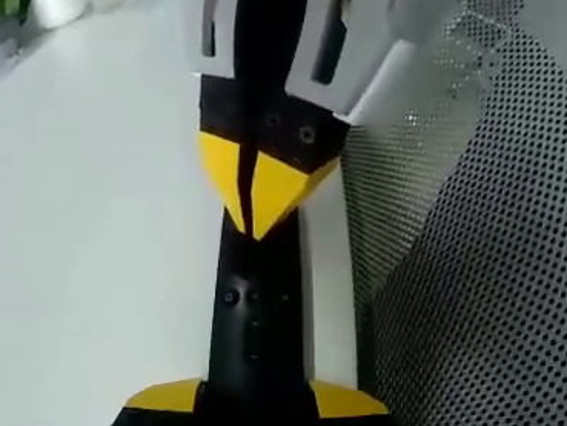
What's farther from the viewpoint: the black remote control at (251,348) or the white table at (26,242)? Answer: white table
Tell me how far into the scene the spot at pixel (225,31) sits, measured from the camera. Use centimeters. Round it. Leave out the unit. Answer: 10
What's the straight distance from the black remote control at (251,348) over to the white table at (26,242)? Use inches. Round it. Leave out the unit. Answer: 6
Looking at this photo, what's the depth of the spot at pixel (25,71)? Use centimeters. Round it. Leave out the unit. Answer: 31
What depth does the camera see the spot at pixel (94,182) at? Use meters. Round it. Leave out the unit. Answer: 0.19
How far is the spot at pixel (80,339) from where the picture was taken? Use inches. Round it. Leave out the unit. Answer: 5
